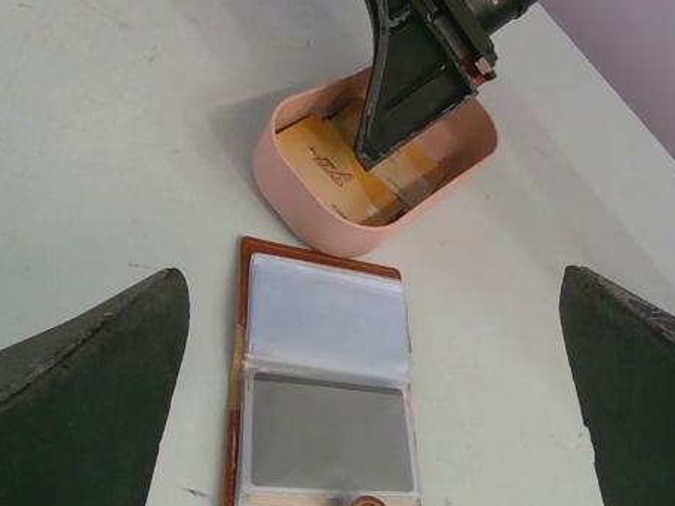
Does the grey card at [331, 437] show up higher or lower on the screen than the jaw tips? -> lower
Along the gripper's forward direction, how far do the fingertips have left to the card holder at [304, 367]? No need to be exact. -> ~0.06 m
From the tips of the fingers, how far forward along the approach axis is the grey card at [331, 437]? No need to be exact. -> ~0.03 m
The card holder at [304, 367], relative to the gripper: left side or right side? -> left
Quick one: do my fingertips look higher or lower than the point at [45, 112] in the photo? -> lower
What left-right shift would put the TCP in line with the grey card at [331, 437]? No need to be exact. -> left: 0.02 m
